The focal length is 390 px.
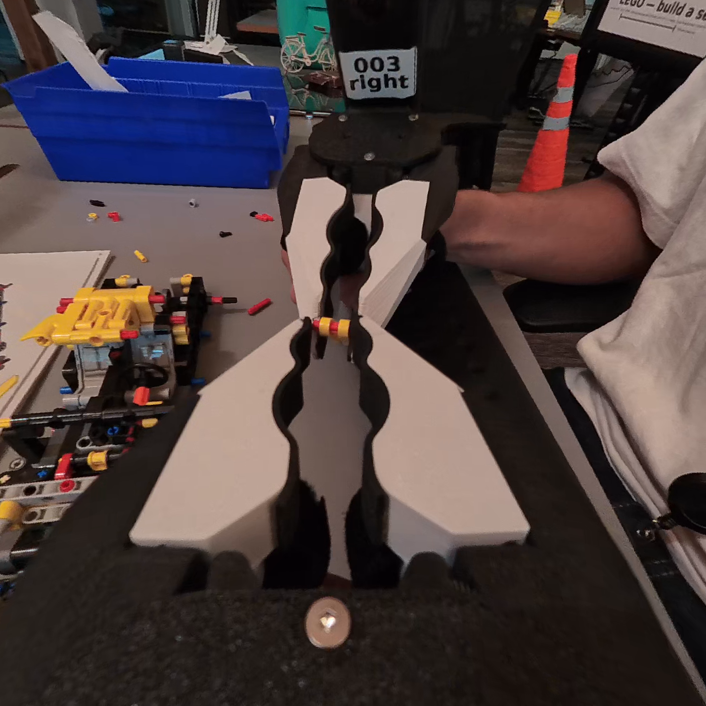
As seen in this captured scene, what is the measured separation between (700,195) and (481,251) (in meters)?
0.143

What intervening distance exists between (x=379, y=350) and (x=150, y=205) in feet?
1.464

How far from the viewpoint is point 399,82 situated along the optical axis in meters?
0.209

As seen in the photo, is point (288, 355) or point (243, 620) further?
point (288, 355)

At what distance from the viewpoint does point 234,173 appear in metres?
0.484

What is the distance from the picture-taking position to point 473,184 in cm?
114.9

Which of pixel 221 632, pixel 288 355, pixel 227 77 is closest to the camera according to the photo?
pixel 221 632

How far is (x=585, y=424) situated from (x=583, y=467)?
0.343ft

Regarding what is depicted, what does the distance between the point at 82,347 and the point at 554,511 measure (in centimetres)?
25.6

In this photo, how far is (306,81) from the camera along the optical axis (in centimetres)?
100.8

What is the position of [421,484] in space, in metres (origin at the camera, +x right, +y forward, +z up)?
(0.013, 0.073, -0.025)

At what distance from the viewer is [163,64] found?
0.554 meters

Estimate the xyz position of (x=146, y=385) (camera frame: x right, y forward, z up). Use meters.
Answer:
(-0.117, 0.213, -0.019)

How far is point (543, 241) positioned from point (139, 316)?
327mm

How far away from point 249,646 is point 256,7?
4775 mm

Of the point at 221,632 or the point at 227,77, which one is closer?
the point at 221,632

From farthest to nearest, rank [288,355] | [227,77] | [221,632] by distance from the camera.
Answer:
[227,77] > [288,355] > [221,632]

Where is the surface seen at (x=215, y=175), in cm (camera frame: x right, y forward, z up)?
(-17.6, 48.4, 22.4)

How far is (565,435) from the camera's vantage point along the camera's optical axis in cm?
25.5

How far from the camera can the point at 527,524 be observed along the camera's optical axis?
0.067 meters

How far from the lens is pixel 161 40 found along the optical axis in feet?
15.855

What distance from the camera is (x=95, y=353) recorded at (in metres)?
0.229

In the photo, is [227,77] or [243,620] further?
[227,77]
